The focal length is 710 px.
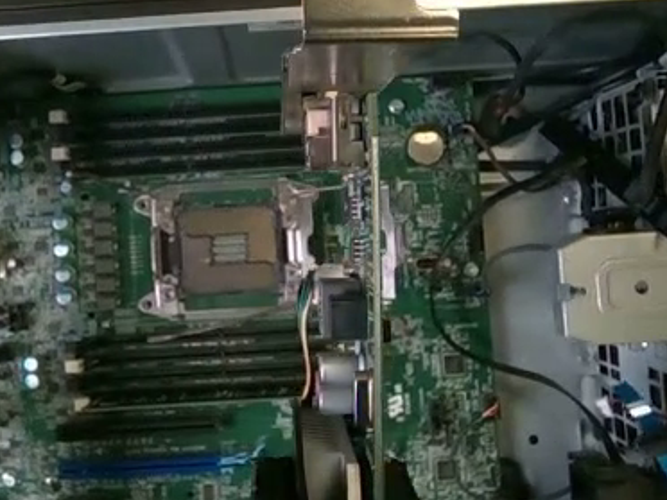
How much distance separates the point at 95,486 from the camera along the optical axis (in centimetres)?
38.8

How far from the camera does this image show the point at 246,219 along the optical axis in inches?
15.39

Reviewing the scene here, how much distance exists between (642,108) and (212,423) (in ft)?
0.893

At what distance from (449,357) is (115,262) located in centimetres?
19.2

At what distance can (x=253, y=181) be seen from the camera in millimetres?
392

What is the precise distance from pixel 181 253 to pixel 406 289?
126 mm

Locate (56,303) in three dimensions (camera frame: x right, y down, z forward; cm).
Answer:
(-15.5, 3.0, 38.5)

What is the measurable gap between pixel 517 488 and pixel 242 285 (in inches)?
7.63

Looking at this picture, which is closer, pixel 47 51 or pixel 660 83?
pixel 47 51

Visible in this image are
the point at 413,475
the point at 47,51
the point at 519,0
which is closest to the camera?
the point at 519,0

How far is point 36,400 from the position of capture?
385mm

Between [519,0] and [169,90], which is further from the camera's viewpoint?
[169,90]

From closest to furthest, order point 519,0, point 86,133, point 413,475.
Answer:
point 519,0
point 86,133
point 413,475

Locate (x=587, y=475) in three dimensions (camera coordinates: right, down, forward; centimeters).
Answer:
(11.9, 10.6, 35.1)

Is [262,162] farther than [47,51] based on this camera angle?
Yes

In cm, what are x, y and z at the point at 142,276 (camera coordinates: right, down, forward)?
(-10.7, 1.5, 38.8)

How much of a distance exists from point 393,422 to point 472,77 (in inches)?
7.74

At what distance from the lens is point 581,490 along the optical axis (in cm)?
35.7

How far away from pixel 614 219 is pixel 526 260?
66mm

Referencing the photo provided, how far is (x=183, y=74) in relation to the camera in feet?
1.175

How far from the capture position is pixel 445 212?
15.88 inches

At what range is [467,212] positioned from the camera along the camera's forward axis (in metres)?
0.404

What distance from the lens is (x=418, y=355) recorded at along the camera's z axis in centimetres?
40.4
